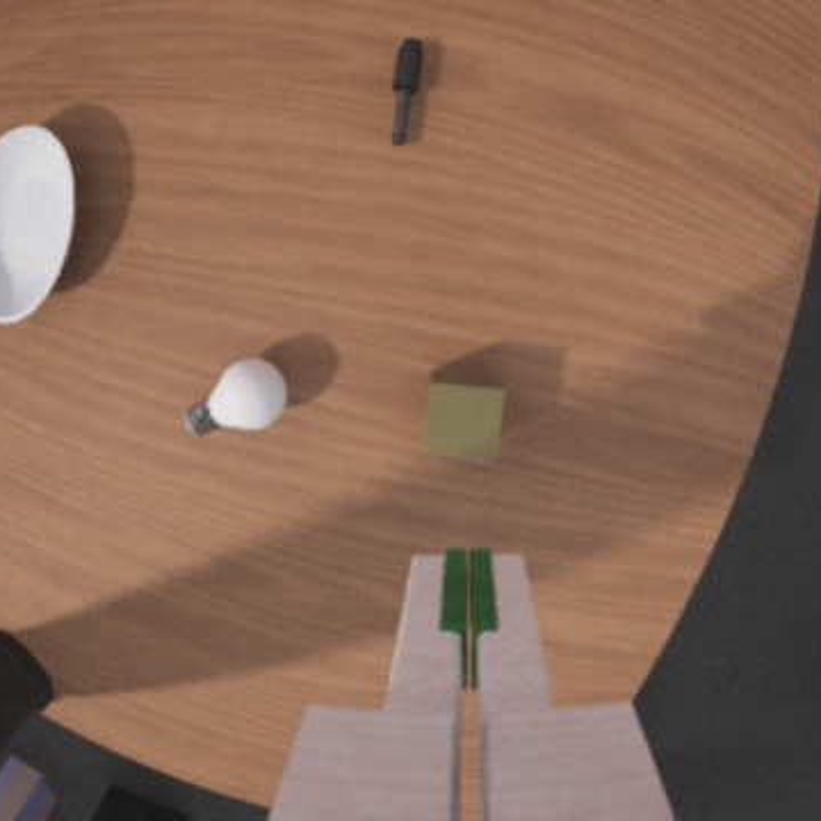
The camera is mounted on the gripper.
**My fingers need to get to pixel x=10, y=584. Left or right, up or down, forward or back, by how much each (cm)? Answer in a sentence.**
Go 38.1 cm to the left, 13.1 cm down and 12.1 cm forward.

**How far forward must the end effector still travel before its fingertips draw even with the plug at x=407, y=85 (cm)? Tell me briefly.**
11.6 cm along the approach axis.

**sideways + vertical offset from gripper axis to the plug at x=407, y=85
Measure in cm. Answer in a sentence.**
The offset is 2.9 cm to the left and 17.9 cm up.

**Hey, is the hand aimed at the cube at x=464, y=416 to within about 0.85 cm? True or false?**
False

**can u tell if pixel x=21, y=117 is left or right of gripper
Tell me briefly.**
Left!

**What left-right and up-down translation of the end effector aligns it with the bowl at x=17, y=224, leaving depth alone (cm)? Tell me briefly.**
You'd go 28.4 cm to the left and 14.1 cm up.

